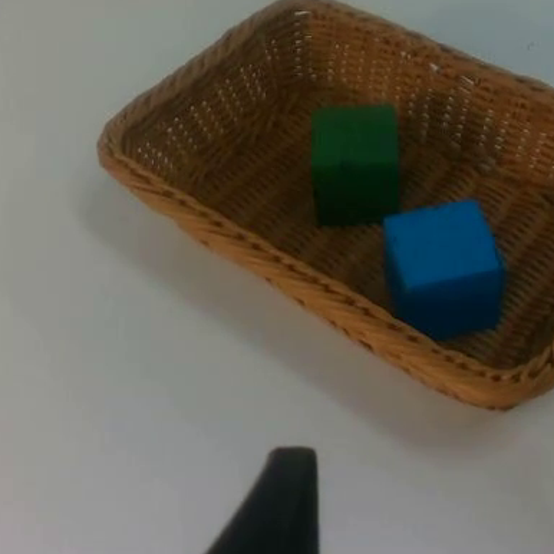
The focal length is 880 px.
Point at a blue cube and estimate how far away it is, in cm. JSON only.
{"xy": [444, 263], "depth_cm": 43.0}
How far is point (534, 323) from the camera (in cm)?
46.8
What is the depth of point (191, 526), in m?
0.417
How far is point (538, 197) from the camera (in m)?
0.525
